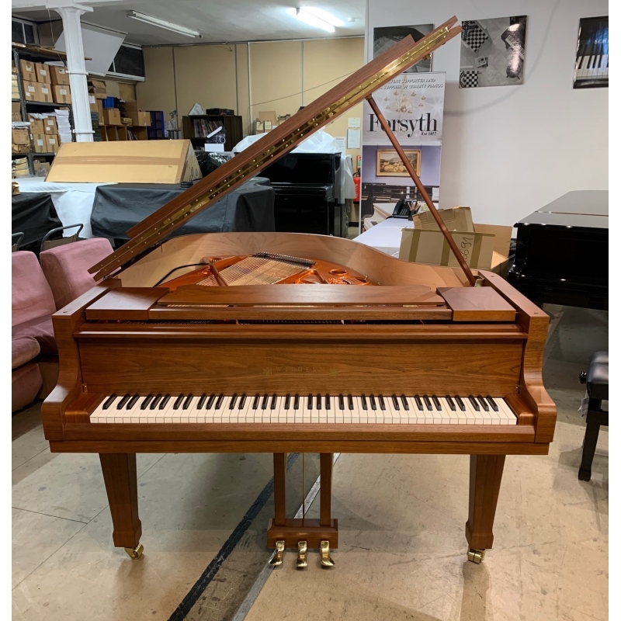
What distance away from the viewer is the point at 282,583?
191 centimetres

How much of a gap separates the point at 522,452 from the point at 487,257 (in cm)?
149

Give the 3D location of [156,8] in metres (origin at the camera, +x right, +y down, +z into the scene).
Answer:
(-2.09, -4.10, 6.93)

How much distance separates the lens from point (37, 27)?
26.6 feet

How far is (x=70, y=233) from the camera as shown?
5.38 meters

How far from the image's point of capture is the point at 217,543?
211cm

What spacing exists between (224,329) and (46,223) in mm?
4468

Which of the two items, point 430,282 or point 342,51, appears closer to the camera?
point 430,282

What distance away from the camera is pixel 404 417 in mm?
1519

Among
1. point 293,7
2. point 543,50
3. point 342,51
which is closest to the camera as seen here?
point 543,50

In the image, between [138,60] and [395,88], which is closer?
[395,88]

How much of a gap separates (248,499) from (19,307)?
1932 millimetres

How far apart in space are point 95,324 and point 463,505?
5.83 feet

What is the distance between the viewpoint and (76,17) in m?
6.00

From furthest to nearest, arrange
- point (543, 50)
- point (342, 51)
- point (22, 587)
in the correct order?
point (342, 51), point (543, 50), point (22, 587)

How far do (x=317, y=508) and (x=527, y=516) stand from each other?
94 cm

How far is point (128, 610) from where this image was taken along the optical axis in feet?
5.91

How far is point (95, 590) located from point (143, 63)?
10441mm

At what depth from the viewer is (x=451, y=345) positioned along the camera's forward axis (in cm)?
157

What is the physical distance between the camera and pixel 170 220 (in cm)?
168

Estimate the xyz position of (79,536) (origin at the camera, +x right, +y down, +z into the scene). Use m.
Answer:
(-0.98, 0.95, 2.17)

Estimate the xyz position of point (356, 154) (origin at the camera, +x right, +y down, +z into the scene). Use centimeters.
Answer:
(83, -280, 915)

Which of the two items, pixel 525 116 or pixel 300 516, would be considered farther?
pixel 525 116
